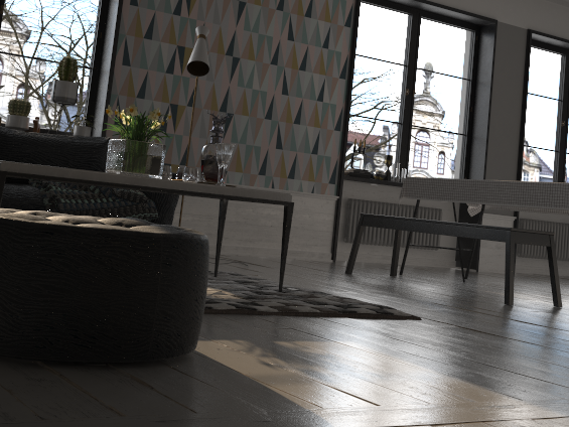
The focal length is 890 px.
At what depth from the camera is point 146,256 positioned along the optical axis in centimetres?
226

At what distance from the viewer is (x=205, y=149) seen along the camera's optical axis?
190 inches

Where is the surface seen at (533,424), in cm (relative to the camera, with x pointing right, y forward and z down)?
(57, 209, 48)

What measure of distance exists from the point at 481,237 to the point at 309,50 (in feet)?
9.97

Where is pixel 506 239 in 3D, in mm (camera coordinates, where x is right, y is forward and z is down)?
(1345, 5436, 154)

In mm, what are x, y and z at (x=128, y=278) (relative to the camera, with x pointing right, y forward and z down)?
(-382, 2230, 156)

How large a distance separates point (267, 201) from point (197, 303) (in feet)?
6.49

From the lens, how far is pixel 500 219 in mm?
9318

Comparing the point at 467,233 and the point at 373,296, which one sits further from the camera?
the point at 467,233

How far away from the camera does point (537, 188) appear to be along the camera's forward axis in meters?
6.00

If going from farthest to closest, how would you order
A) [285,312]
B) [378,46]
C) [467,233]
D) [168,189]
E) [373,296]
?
[378,46], [467,233], [373,296], [168,189], [285,312]

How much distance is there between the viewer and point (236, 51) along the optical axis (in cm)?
759

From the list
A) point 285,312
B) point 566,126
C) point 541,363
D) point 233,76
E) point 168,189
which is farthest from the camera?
point 566,126

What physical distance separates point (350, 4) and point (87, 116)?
9.07 ft

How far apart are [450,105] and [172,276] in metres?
48.8

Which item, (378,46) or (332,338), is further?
(378,46)

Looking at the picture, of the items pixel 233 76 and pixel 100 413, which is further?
pixel 233 76

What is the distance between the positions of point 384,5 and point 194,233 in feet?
21.6

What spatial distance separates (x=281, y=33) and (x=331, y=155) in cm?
122

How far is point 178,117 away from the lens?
7347 millimetres

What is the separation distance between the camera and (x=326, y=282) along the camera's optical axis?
5701 millimetres

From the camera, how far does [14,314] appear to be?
218 centimetres

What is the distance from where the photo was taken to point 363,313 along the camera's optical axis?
12.9ft
